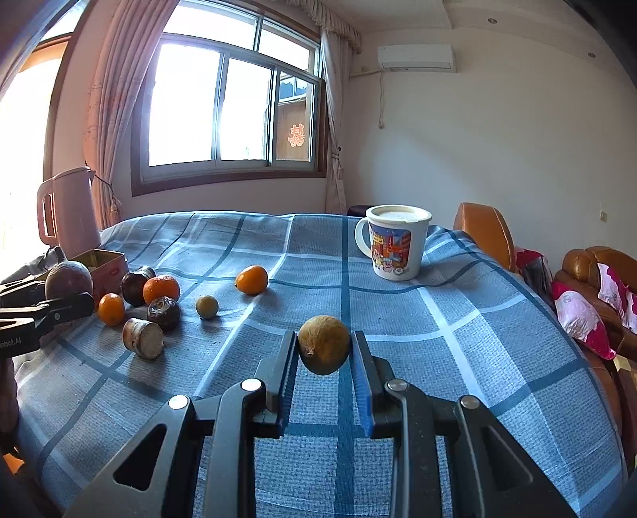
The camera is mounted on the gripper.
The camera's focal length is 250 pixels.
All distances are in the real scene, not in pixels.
As the crow flies, pixel (195,257) to pixel (470,308) is 420 millimeters.
The camera sees the small brown fruit seen at (325,345) at a depth of 105 millimeters.
The straight-line distance between the small brown fruit seen at (325,345) and pixel (399,156) is 2516 millimeters.
In the depth comparison of pixel (263,369) and pixel (214,290), the closer one is pixel (263,369).
In this image, the depth of pixel (399,156) is roughly 2163 millimeters.
Depth comparison of pixel (470,308) and pixel (245,168): the farther is pixel (245,168).
Pixel (360,483) lies at roughly 99 millimeters from the camera.
Pixel (195,257) has a depth from the camera of 392 millimeters.
